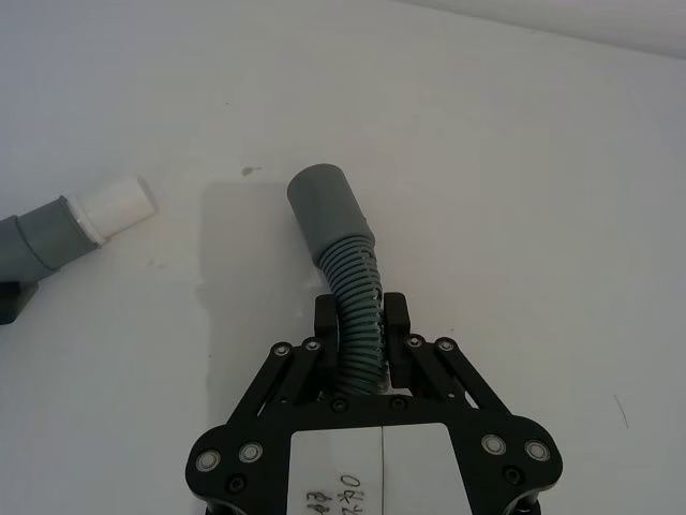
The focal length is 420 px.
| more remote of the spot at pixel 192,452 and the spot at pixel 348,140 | spot at pixel 348,140 |
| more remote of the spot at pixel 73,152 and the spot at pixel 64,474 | spot at pixel 73,152 |
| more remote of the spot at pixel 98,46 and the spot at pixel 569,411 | spot at pixel 98,46 |
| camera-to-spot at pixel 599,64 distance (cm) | 22.4 |
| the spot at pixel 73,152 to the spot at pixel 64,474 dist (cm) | 12.4 |
